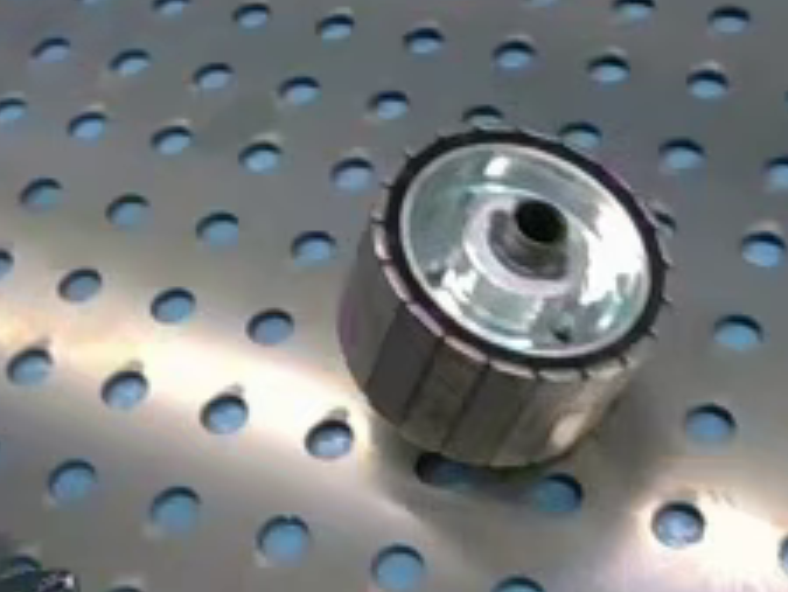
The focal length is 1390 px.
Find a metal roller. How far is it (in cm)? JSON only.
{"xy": [502, 296], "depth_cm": 16.9}
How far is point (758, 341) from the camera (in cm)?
19.7
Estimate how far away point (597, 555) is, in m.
0.180
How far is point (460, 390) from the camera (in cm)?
16.8
